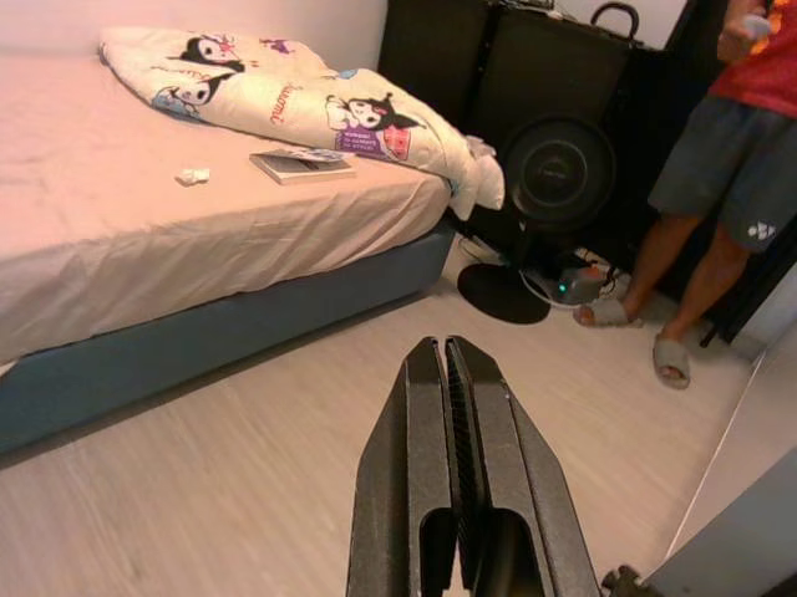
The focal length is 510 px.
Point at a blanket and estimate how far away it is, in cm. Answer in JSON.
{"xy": [262, 86], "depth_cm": 122.1}
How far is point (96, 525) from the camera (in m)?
0.846
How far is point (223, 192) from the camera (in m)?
0.978
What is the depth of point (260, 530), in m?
0.894
